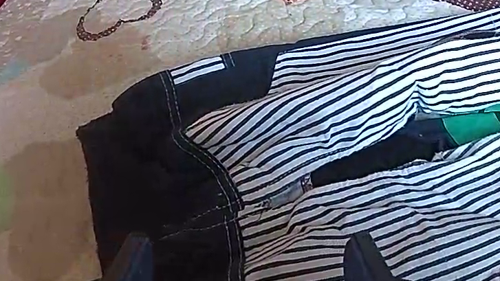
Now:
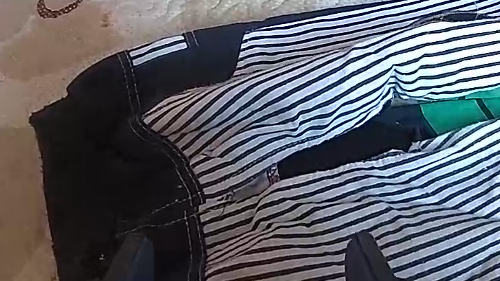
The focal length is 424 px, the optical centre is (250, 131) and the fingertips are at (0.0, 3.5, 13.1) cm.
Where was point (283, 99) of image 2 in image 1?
[314, 114]
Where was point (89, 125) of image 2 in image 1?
[133, 139]
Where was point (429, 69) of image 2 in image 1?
[450, 83]
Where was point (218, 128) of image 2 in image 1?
[255, 141]
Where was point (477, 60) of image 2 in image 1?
[495, 75]
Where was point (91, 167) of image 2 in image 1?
[136, 178]
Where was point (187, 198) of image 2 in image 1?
[227, 205]
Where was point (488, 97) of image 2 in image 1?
out of view
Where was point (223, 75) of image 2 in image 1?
[258, 92]
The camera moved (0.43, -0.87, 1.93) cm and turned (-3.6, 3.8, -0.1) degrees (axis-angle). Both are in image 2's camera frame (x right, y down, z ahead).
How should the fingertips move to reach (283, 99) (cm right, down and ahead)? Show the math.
Same point in image 1: (314, 114)
Lens distortion: too large to triangulate
Estimated depth ≈ 22.9 cm
Right of the camera = (x - centre x) · depth / focal length = (283 - 250) · 22.9 / 424 = 1.8 cm
Down from the camera = (y - centre y) · depth / focal length = (99 - 131) · 22.9 / 424 = -1.7 cm
Offset = (right, down, depth) - fingertips = (1.8, -1.7, 22.9) - (0.0, 3.5, 13.1) = (1.8, -5.2, 9.8) cm
If I closed now, would that point be between the fingertips? no
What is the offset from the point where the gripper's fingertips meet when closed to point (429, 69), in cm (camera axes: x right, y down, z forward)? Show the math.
Same point in image 1: (450, 83)
Lens distortion: too large to triangulate
Estimated depth ≈ 22.8 cm
Right of the camera ≈ 10.4 cm
Down from the camera ≈ -3.6 cm
Offset = (right, down, depth) - fingertips = (10.4, -3.6, 22.8) - (0.0, 3.5, 13.1) = (10.4, -7.1, 9.7) cm
If I closed now, would that point be between the fingertips? no
